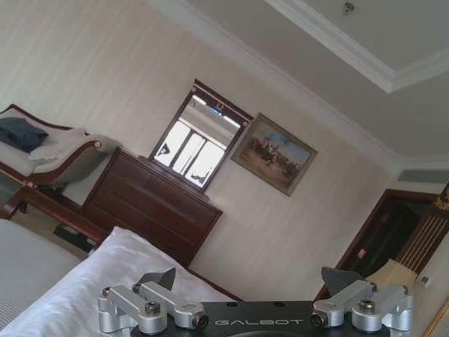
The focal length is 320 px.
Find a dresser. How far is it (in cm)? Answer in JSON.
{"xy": [135, 196], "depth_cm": 300.6}
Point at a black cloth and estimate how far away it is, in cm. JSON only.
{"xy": [15, 132], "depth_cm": 271.5}
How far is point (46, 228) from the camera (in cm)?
267.6
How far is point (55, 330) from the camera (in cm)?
72.3
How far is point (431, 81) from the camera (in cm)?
226.0
